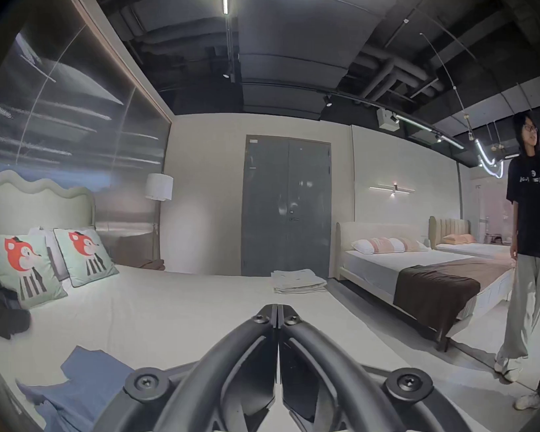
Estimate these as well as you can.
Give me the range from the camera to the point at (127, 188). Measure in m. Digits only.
1.9
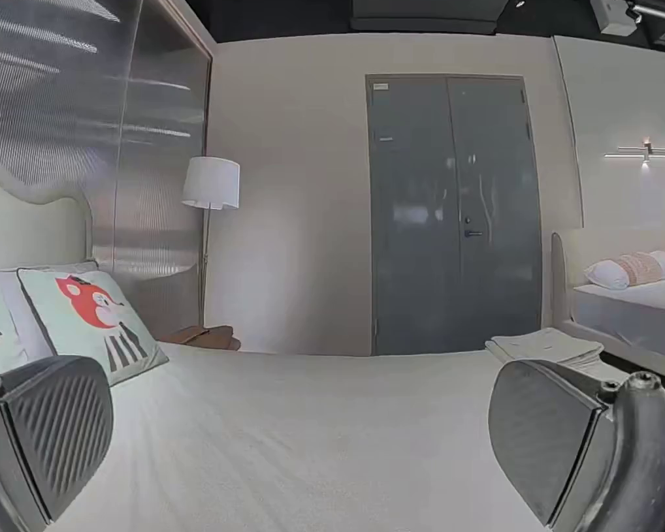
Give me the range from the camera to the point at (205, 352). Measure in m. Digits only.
1.3
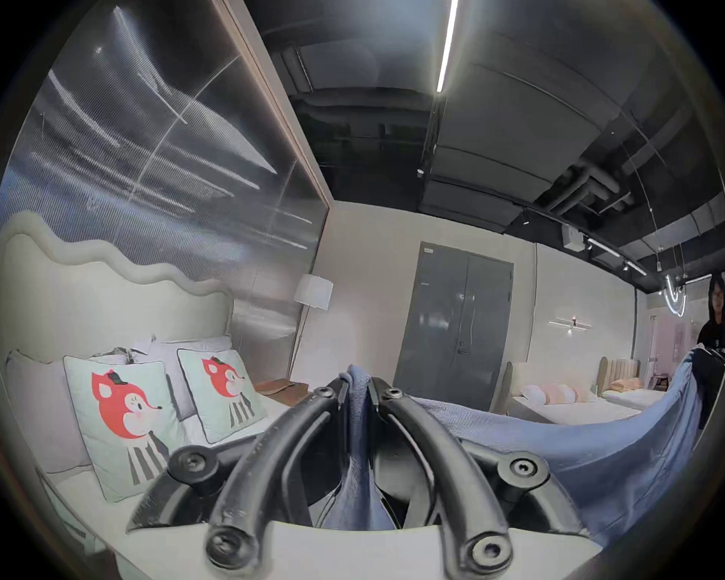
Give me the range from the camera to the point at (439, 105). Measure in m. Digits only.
1.2
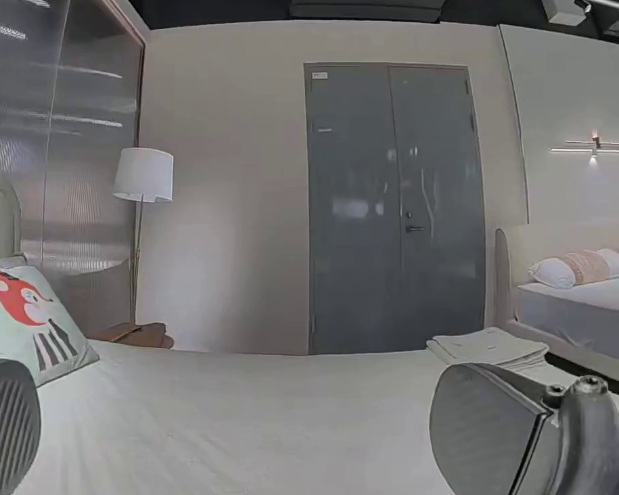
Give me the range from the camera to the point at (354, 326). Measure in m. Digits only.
2.9
